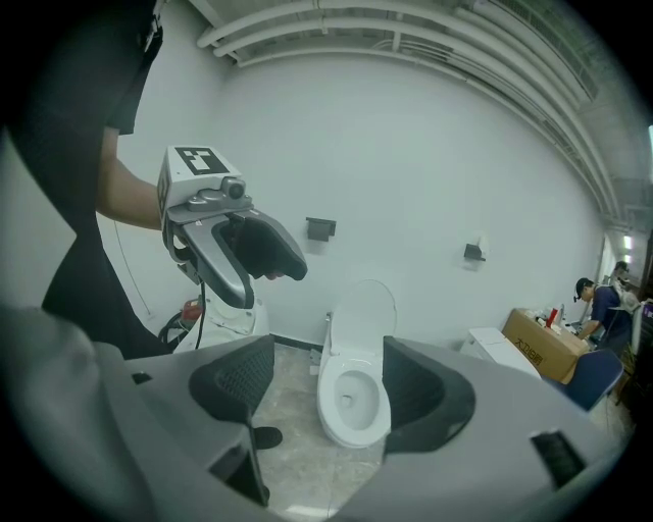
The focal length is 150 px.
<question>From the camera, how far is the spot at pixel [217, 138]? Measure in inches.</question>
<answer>36.6</answer>
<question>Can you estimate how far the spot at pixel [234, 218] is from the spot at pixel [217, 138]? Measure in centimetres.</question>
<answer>150.5</answer>
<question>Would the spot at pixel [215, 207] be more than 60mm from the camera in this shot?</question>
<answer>Yes</answer>
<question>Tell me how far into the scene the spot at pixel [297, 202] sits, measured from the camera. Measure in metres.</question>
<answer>0.984</answer>
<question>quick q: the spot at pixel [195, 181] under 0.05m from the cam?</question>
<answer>No</answer>
